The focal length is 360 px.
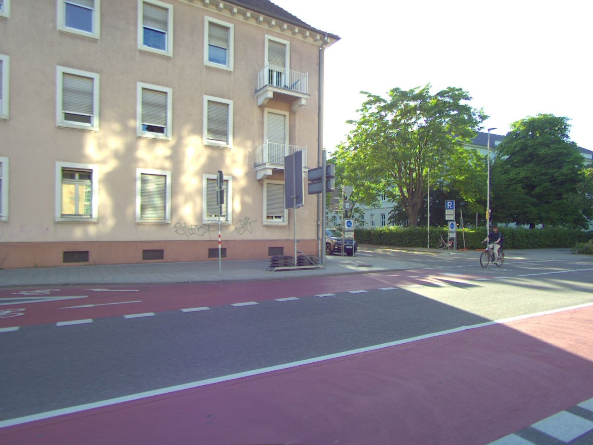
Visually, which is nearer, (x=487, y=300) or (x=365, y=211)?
(x=487, y=300)

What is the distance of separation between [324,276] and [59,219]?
994 cm

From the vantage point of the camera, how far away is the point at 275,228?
18.1 metres

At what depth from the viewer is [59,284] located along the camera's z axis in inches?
356

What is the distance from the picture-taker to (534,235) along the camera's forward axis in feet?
103

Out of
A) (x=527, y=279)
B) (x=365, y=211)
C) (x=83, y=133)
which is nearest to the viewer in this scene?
(x=527, y=279)

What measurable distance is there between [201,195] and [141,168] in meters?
2.70

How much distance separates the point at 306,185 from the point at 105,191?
8.31m

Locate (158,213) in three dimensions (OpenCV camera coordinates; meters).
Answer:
(-5.85, -0.39, 15.12)

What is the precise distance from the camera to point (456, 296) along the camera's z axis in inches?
306

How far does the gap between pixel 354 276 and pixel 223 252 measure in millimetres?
7506

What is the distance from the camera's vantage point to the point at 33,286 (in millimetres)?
8544

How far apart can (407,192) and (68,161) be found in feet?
89.9

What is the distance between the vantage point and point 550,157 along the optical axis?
3864 cm

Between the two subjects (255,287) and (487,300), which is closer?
(487,300)

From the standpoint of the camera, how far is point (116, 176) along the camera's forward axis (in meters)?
14.1

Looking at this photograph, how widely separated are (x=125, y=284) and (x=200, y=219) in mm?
7139

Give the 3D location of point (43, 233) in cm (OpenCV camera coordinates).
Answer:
(-920, 36, 1276)

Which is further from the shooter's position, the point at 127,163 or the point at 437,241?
the point at 437,241

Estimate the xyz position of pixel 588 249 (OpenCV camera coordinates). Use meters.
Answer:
(19.67, 1.74, 25.80)

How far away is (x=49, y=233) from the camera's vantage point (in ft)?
42.3

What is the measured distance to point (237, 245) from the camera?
16884mm

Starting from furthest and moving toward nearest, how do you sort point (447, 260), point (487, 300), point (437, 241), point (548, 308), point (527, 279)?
point (437, 241), point (447, 260), point (527, 279), point (487, 300), point (548, 308)
